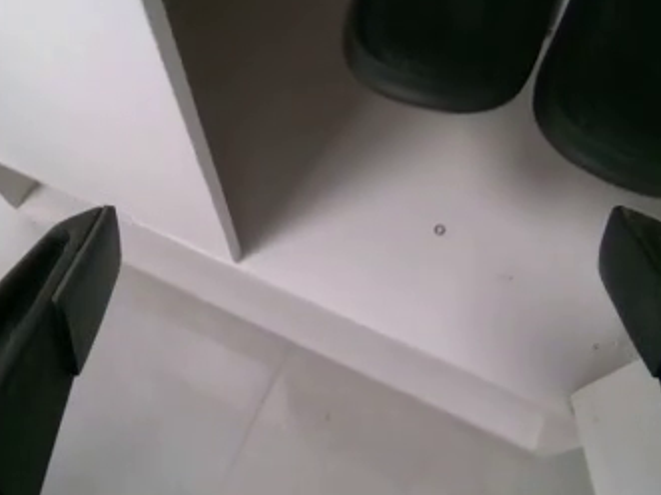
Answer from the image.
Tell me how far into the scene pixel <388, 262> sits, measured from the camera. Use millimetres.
400
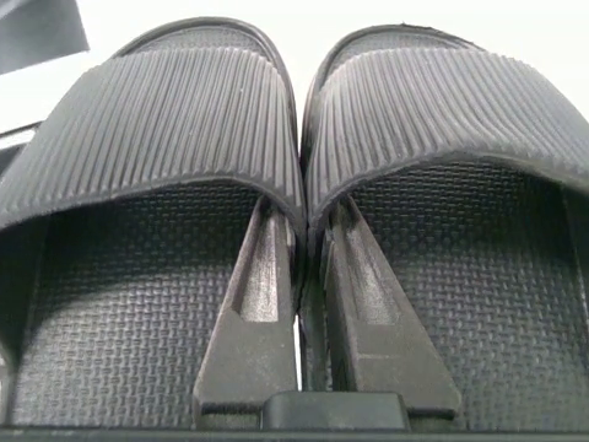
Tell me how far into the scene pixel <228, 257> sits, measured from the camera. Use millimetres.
114
